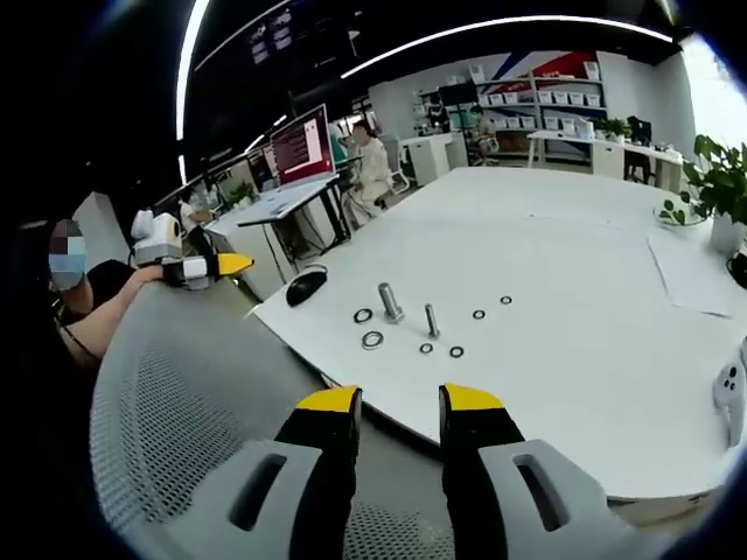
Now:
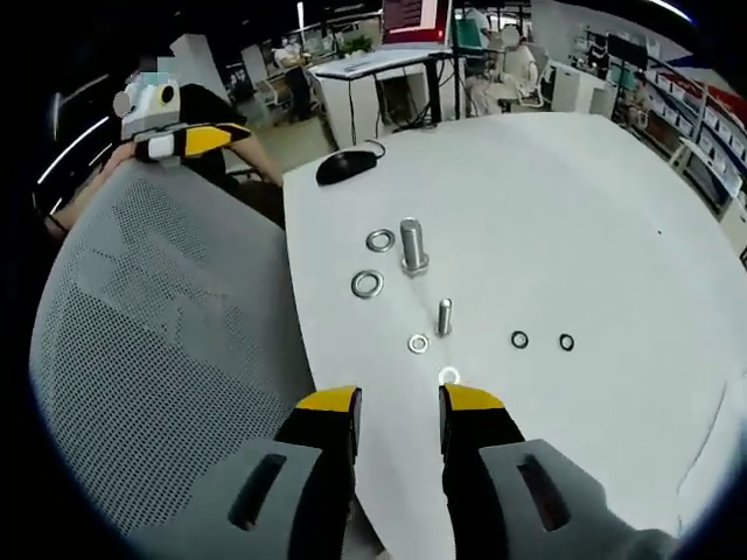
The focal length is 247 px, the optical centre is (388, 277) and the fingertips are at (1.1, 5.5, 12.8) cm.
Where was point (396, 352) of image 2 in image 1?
[414, 360]
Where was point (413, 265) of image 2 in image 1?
[394, 315]
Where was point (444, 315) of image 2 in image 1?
[431, 318]
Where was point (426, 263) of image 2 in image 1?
[401, 311]
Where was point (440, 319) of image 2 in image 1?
[430, 324]
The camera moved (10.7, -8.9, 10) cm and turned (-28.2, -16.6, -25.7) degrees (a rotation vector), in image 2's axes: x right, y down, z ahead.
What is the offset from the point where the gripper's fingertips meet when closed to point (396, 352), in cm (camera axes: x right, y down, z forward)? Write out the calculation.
Match in image 1: (414, 360)
Lens distortion: small
Corrected for the turn = (414, 360) rotated by (28.2, 16.6, 25.7) degrees = (474, 259)
Shift in y = 259 - 352 = -93 px
Pixels from centre = 259 - 277 = -18 px
Depth = (focal length * move down - pixels from centre * move ahead) / shift = (247 * (-8.9) - (-18) * 10) / (-93) = (-2198.3 - (-180)) / (-93) = -2018.3 / (-93) = 21.7 cm
Right of the camera ~ 0.7 cm
Down from the camera ~ 6.8 cm
Offset = (right, down, depth) - fingertips = (0.7, 6.8, 21.7) - (1.1, 5.5, 12.8) = (-0.4, 1.3, 8.9) cm
Would the fingertips close on that exact spot? no
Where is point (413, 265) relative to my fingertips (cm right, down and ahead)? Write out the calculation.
Match in image 1: (394, 315)
Lens distortion: small
Corrected for the turn = (394, 315) rotated by (28.2, 16.6, 25.7) degrees = (479, 208)
Shift in x = 479 - 413 = 66 px
Pixels from centre = 479 - 388 = 91 px
Depth = (focal length * move right - pixels from centre * move ahead) / shift = (247 * 10.7 - 91 * 10) / 66 = (2642.9 - 910) / 66 = 1732.9 / 66 = 26.3 cm
Right of the camera = (x - centre x) * depth / focal length = (413 - 388) * 26.3 / 247 = 2.7 cm
Down from the camera = (y - centre y) * depth / focal length = (265 - 277) * 26.3 / 247 = -1.3 cm
Offset = (right, down, depth) - fingertips = (2.7, -1.3, 26.3) - (1.1, 5.5, 12.8) = (1.6, -6.8, 13.5) cm
Would the fingertips close on that exact spot? no
